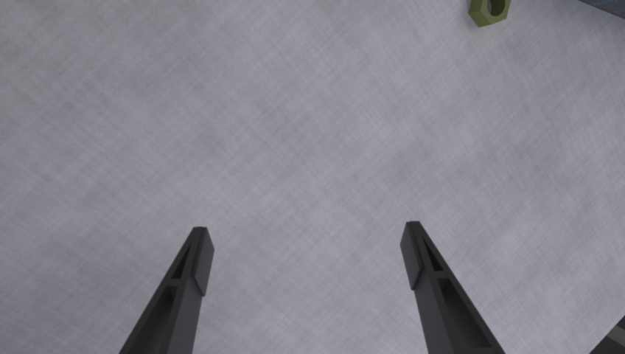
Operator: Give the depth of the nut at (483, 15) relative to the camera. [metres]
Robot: 0.166 m.
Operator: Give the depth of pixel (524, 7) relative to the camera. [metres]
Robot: 0.181 m.
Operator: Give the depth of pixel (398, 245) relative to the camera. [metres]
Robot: 0.192 m.
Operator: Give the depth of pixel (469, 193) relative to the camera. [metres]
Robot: 0.199 m.
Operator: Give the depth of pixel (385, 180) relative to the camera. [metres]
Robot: 0.180 m.
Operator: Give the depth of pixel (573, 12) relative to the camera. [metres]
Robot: 0.191 m.
